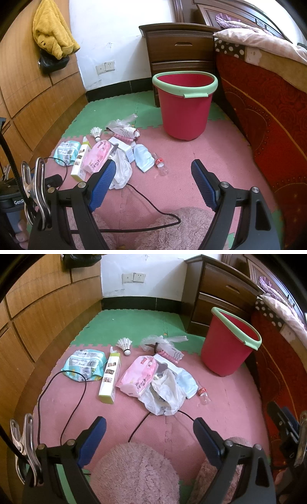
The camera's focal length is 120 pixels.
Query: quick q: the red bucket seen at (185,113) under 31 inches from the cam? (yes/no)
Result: Yes
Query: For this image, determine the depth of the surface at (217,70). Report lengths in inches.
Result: 22.7
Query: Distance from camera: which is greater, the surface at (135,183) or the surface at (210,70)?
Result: surface at (210,70)
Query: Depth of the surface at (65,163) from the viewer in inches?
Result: 17.3
